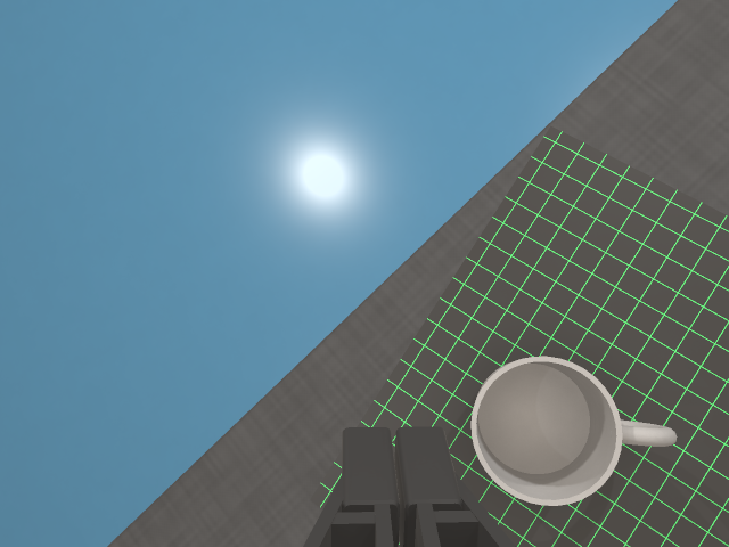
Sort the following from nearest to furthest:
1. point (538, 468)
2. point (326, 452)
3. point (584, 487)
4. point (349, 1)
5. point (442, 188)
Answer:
point (584, 487)
point (538, 468)
point (326, 452)
point (442, 188)
point (349, 1)

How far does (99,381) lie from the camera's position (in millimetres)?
1485

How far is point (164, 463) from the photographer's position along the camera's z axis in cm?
141.4

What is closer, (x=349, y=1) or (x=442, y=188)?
(x=442, y=188)

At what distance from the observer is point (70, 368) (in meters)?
1.509

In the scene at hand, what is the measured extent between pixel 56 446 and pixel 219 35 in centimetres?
116.7

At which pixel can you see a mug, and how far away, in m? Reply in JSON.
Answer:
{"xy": [553, 431], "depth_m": 0.394}

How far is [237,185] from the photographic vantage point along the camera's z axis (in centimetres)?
149.7

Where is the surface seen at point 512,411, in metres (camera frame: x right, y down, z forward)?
(0.103, 0.096, 0.401)

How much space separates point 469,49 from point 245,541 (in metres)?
1.300

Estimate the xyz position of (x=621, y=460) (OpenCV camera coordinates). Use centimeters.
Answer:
(17.2, 12.5, 38.6)

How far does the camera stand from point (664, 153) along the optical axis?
413mm

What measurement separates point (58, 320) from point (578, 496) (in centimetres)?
154.1

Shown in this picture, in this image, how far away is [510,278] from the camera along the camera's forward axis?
0.420 m

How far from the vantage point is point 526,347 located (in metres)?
0.410

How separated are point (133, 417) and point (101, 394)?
11.0 centimetres

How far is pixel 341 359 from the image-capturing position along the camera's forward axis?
43.6 cm

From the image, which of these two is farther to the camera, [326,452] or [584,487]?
[326,452]
